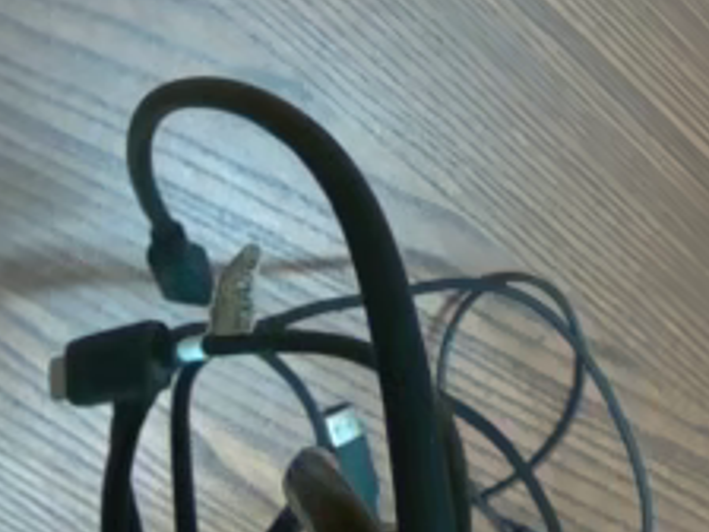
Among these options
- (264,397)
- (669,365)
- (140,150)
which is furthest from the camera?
(669,365)

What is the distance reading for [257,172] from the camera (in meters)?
0.380

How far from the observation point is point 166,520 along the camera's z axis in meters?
0.381

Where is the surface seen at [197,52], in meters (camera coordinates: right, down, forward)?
(-0.054, -0.075, 0.369)

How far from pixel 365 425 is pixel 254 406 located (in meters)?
0.045

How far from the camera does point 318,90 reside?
385mm

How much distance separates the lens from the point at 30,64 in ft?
1.150

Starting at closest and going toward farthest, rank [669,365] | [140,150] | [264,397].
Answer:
[140,150]
[264,397]
[669,365]

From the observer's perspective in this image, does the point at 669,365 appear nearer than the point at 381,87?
No

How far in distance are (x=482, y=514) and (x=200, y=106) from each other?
0.202 m

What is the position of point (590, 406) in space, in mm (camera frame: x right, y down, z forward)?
(103, 61, 441)

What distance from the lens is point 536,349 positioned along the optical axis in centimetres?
42.9

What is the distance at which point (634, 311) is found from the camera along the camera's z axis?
1.457ft

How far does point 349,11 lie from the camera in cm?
38.7

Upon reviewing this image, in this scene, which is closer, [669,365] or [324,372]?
[324,372]

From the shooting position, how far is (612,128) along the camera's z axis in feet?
1.416

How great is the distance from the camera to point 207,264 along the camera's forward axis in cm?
37.6

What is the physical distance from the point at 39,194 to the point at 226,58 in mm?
79

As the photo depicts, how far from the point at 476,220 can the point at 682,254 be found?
0.106 m

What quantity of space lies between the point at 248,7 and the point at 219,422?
15.0 centimetres

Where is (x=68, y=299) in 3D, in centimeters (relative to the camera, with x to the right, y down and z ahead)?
(-9.6, 1.1, 36.2)

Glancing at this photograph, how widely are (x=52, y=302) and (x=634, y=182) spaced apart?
0.792ft
